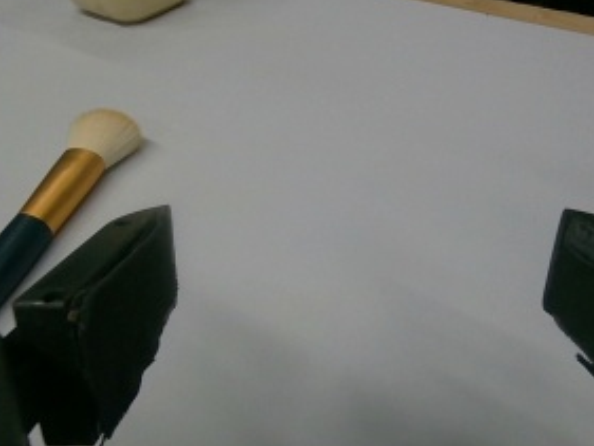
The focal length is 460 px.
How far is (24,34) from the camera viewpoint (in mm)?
371

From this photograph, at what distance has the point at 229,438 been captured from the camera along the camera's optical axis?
14.9cm

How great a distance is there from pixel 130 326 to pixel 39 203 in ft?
0.53

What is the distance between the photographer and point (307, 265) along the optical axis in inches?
7.75

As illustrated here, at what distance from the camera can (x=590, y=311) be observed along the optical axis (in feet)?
0.25

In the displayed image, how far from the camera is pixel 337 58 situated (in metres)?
0.33

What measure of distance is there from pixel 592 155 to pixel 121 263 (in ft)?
0.83

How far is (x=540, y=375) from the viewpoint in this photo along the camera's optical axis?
6.26 inches

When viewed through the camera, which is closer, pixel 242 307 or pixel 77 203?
pixel 242 307

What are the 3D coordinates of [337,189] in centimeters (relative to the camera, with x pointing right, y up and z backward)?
(2.0, 1.7, -22.9)

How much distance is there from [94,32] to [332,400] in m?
0.35

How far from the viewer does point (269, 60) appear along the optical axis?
1.070ft

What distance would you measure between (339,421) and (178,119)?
198mm

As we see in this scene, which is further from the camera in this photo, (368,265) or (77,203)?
(77,203)

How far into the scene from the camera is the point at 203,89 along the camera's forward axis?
30.1cm

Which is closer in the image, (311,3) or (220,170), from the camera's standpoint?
(220,170)

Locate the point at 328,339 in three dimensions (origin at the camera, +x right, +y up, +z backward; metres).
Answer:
(0.012, -0.043, -0.172)

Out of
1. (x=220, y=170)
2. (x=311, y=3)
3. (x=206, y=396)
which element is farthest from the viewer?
(x=311, y=3)

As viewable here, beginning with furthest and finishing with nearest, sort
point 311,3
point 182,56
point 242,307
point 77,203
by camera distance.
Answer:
point 311,3 > point 182,56 > point 77,203 > point 242,307

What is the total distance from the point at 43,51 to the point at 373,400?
34.5cm

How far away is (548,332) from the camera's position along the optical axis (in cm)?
17.0

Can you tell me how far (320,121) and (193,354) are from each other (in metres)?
0.16

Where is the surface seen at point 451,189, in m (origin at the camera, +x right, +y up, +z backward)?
(0.077, 0.017, -0.226)
